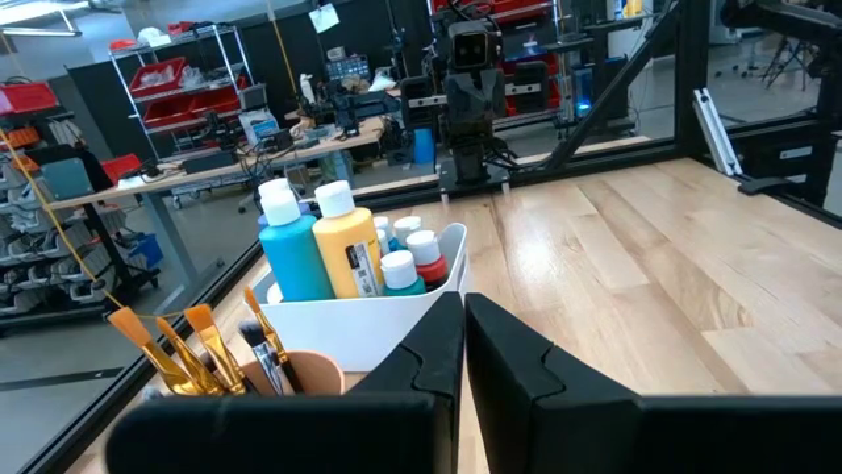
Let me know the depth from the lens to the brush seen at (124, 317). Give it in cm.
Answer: Estimated at 17.7 cm.
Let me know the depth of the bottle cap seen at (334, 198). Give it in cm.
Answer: Estimated at 33.1 cm.
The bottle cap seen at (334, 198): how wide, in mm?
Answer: About 26 mm across.
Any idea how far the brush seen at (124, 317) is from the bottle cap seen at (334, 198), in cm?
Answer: Close to 17.6 cm.
